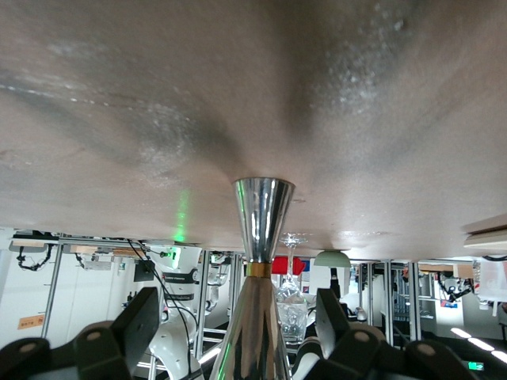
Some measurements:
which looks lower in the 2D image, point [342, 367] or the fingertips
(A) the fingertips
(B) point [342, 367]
B
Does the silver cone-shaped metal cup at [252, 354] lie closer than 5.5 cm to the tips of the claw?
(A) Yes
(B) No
A
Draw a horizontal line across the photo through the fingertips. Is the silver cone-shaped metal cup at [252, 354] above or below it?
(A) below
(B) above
A
